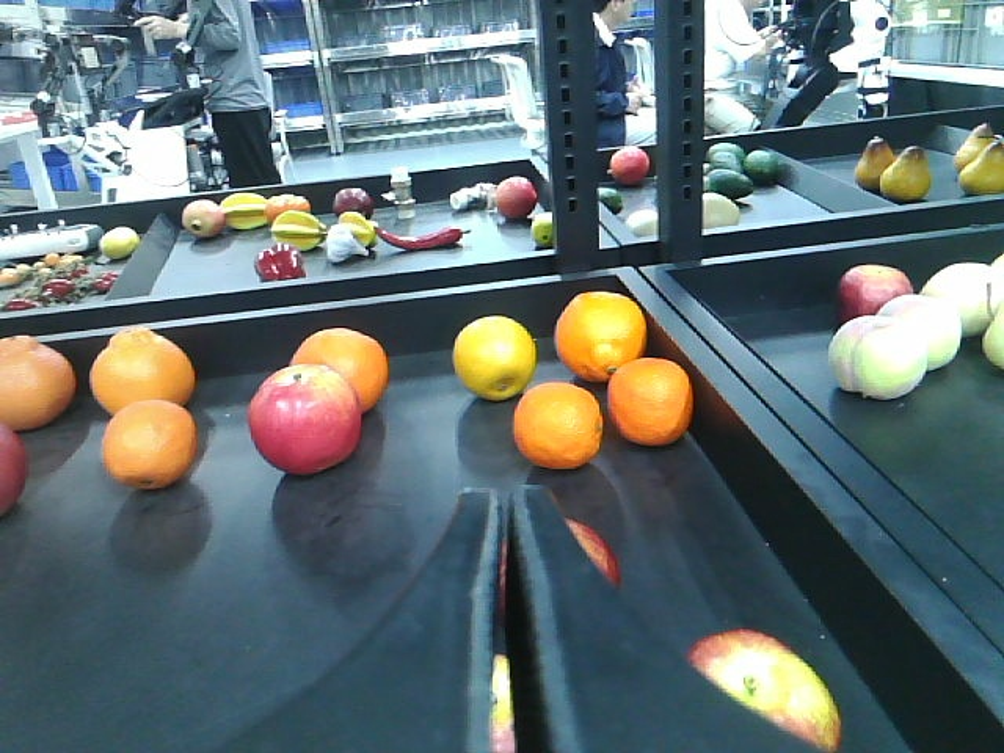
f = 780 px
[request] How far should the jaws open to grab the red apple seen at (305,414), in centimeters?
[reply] Roughly 9.2 centimeters.
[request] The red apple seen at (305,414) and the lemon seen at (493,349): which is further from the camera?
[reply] The farther one is the lemon.
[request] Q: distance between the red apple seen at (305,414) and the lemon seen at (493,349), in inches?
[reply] I'd say 7.7 inches.
